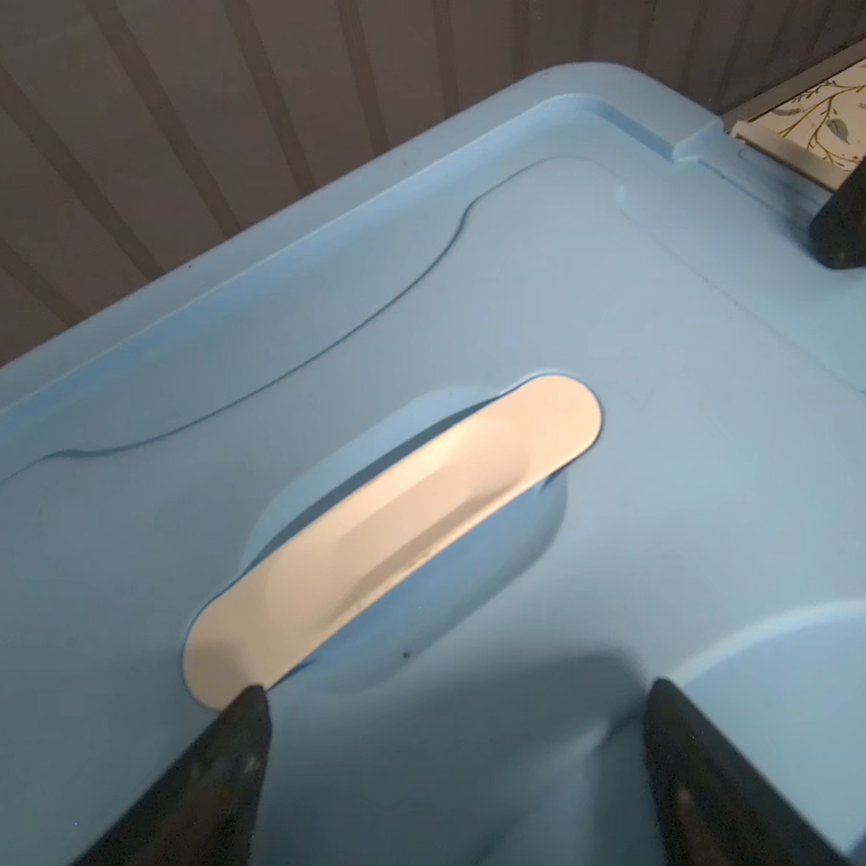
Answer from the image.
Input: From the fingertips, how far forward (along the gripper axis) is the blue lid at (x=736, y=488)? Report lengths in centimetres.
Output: 3
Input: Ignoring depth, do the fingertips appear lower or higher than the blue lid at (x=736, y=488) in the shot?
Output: lower
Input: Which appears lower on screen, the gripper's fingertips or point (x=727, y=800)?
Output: point (x=727, y=800)
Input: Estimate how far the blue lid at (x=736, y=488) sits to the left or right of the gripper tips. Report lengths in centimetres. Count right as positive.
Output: 7
